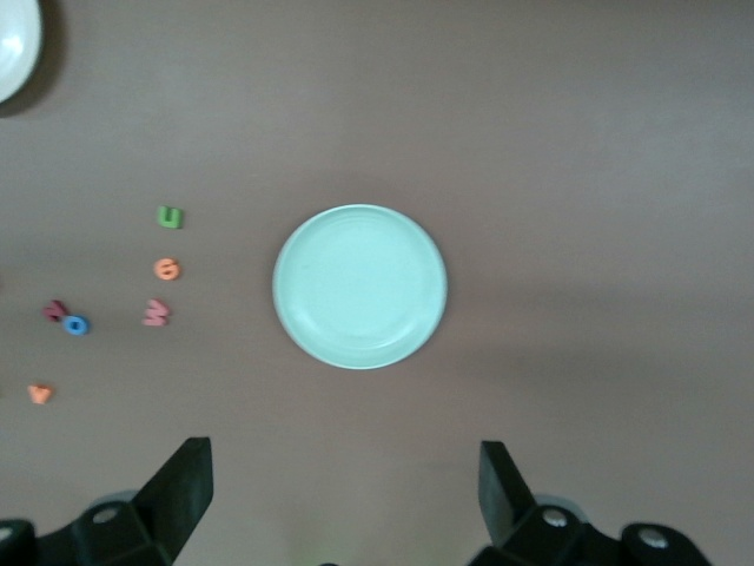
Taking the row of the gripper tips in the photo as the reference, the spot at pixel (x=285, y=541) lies below it.
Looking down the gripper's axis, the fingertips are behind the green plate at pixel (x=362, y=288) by 16 inches.
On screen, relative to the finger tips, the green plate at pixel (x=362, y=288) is higher.
